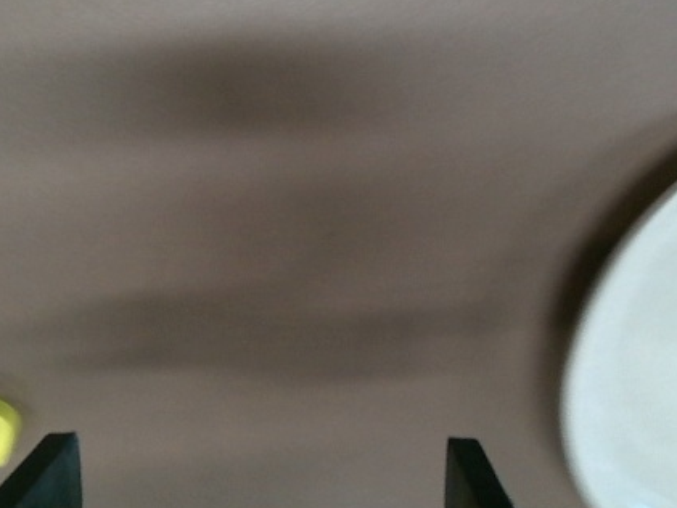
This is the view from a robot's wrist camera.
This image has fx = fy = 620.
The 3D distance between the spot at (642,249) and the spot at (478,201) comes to 5.9 cm.
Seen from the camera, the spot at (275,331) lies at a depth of 23.1 cm.
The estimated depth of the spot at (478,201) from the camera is 21.7 cm.
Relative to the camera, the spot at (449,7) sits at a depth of 19.3 cm.
